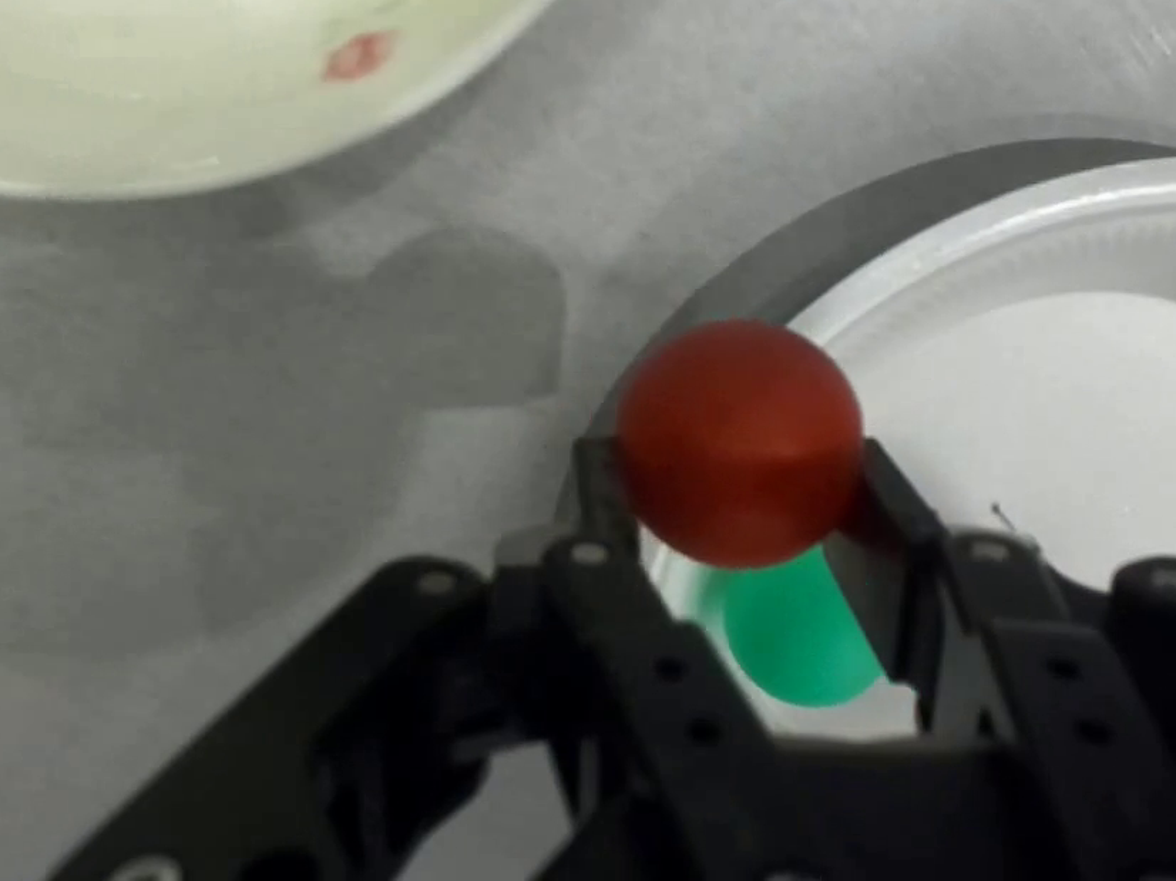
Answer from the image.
So the gripper opens to 0.02 m. Is the red ball at [742, 434] narrow enough for it? True or false? -> false
Looking at the red ball at [742, 434], would the green ball at [799, 644] have to come closer to the camera or go farther from it to end up there? -> closer
Keeping the white plate at [1134, 349] where it is, which way must the green ball at [799, 644] be moved to reach it, right or left? -> right
